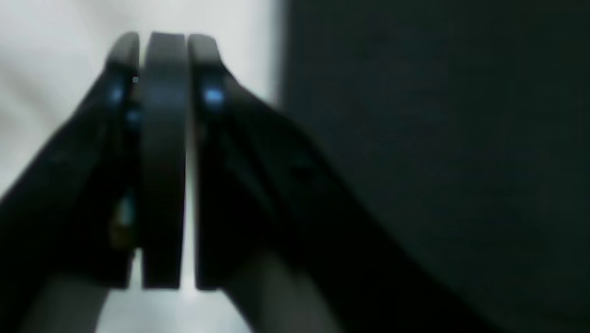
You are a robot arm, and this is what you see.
Q1. How far is it from point <360, 188> over to point <432, 58>? Measure in cm.
A1. 4.9 cm

Q2. Give the 3D distance separating point <385, 127> and point <482, 157>. Measure in cm.
A2. 3.3 cm

Q3. Tell me how far into the scene point <360, 188> sits, measured from the camera. Measure in cm.
A3. 21.0 cm

